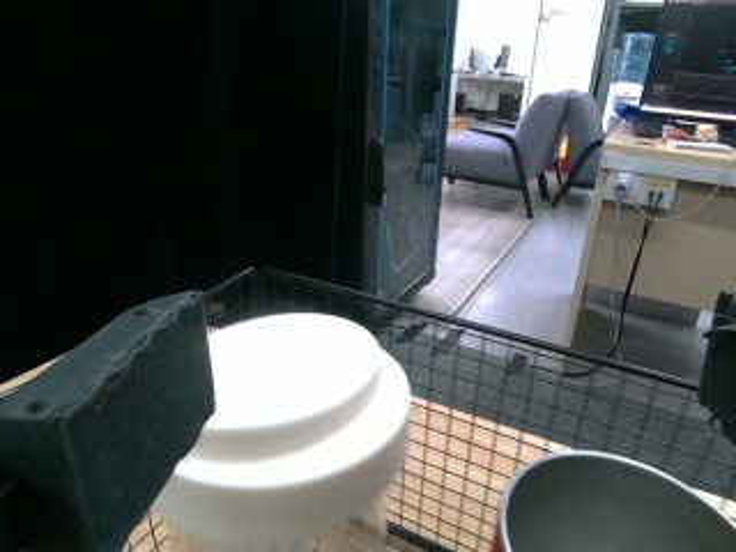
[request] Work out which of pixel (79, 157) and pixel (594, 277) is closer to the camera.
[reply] Pixel (79, 157)
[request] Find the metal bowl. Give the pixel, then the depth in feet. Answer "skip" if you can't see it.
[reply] (615, 507), 0.6 feet
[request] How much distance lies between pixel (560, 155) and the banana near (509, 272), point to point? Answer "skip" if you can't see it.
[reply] skip
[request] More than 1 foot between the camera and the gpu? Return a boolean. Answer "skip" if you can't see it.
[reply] skip
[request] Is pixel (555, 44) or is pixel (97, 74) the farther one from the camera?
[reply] Pixel (555, 44)
